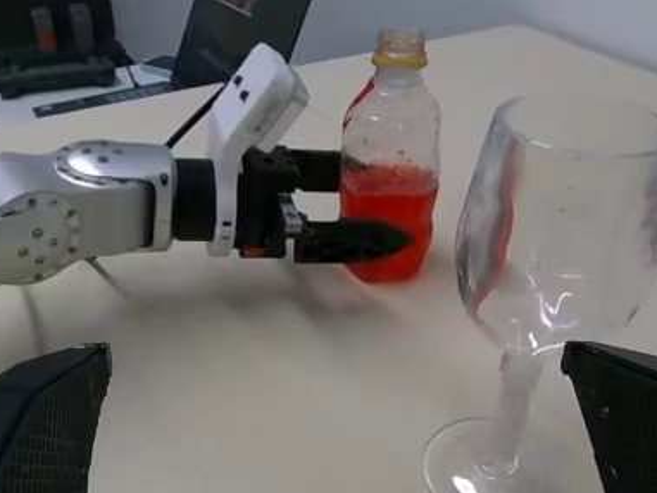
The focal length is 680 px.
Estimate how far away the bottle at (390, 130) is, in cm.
40.8
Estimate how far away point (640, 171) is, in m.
0.20
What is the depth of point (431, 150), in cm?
39.2
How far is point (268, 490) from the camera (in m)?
0.32
